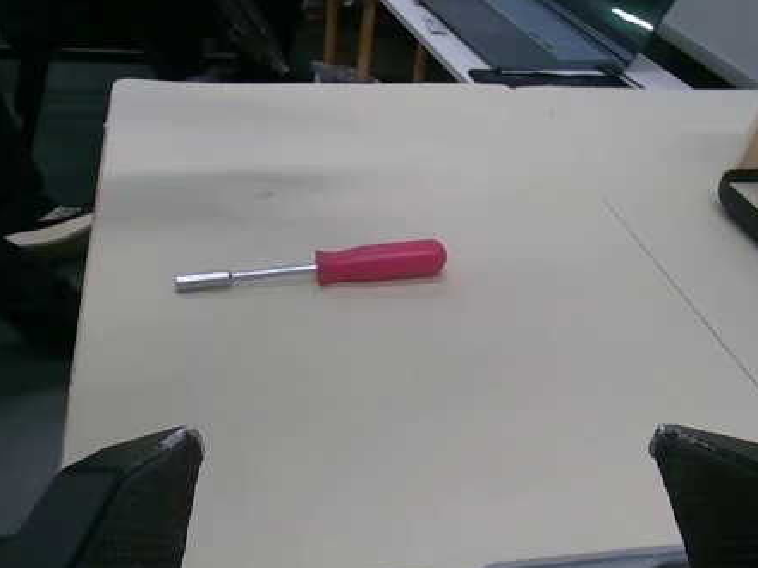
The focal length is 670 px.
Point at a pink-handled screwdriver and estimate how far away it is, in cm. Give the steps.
Pixel: (399, 260)
Edge pixels: (175, 283), (445, 256)
Apparent span = sqrt((445 - 175)^2 + (283 - 256)^2) = 271 px
True span ≈ 17.1 cm
Depth = focal length * true span / apparent span = 670 * 17.1 / 271 = 42.3 cm
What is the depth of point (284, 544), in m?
0.30
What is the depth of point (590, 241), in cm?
49.1
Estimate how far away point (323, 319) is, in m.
0.41
